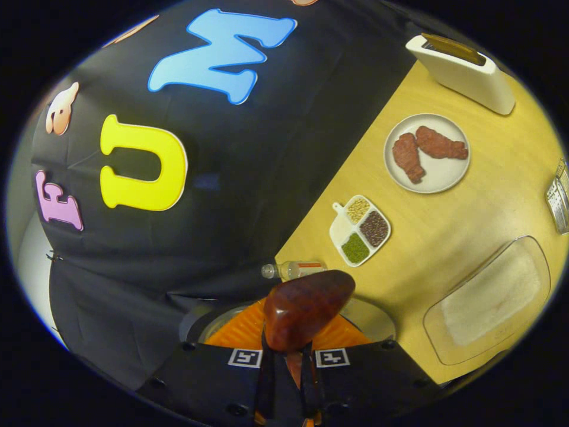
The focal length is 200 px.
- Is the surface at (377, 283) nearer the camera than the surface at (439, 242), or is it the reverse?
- The surface at (439, 242).
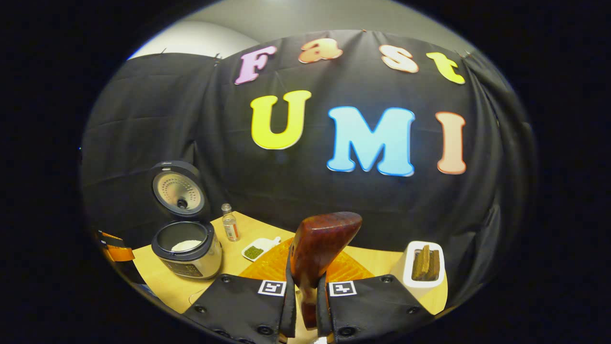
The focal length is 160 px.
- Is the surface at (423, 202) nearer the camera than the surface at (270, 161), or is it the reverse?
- The surface at (423, 202).
